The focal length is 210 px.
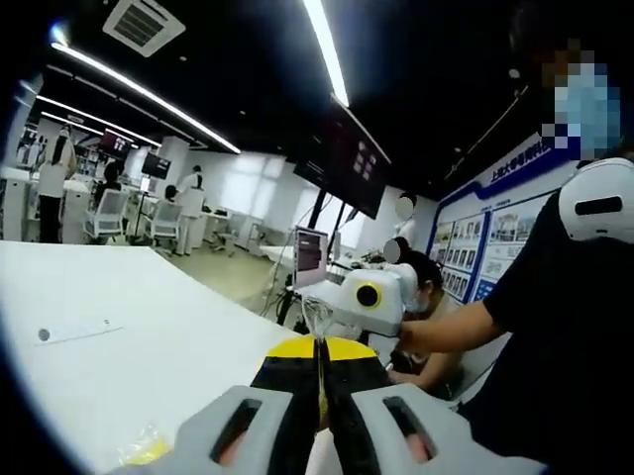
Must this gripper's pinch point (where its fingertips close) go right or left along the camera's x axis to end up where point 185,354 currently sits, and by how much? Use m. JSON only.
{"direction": "left", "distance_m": 0.305}

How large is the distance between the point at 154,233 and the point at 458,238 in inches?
170.55

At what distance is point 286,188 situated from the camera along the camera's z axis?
4904mm

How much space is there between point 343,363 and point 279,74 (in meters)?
2.947

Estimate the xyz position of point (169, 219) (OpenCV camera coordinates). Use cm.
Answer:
(-217.9, -26.8, 245.0)

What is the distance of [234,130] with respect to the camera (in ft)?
13.224

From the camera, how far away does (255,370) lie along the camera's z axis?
402mm

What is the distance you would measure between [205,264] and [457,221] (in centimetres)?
419.3

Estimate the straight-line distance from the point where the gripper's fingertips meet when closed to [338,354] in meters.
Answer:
0.045

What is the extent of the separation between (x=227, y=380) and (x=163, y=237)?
2883mm

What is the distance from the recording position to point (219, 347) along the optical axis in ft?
1.415

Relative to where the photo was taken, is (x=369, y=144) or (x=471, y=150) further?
(x=471, y=150)

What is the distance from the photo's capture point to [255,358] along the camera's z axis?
44.7cm

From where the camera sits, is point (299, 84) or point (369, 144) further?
point (299, 84)

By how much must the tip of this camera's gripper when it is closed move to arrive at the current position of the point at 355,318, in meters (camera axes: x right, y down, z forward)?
(0.038, 0.033, 0.080)

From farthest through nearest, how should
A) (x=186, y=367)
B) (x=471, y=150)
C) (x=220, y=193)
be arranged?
(x=220, y=193)
(x=471, y=150)
(x=186, y=367)

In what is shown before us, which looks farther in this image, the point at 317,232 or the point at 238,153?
the point at 238,153

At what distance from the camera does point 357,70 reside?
1.626 m

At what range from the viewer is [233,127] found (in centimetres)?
389.5

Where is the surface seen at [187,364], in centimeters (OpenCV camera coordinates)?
(-28.7, 27.3, 32.2)

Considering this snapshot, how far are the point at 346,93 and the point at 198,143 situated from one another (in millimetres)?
5563

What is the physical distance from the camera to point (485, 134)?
1659 mm

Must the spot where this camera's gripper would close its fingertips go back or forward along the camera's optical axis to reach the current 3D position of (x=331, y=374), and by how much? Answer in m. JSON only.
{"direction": "back", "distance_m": 0.058}

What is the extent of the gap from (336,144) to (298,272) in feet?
1.656

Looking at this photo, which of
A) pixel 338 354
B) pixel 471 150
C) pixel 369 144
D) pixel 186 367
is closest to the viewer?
pixel 338 354

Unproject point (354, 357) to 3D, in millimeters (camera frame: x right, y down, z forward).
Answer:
(14, 50, 77)

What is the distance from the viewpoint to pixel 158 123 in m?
3.749
